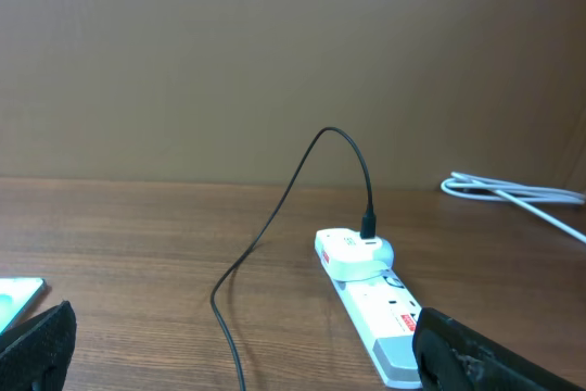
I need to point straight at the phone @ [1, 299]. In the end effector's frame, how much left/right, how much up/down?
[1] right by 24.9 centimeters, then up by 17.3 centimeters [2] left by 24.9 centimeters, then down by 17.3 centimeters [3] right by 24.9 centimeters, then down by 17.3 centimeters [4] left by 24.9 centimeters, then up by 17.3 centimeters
2

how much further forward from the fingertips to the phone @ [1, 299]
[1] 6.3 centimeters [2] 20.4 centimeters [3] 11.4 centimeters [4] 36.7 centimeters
2

